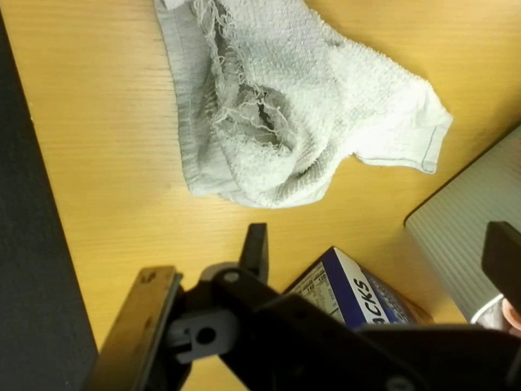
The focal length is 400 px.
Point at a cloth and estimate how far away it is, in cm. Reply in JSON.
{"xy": [297, 99], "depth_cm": 31.6}
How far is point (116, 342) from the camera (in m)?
0.09
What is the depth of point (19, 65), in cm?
32.2
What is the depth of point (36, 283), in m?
1.28
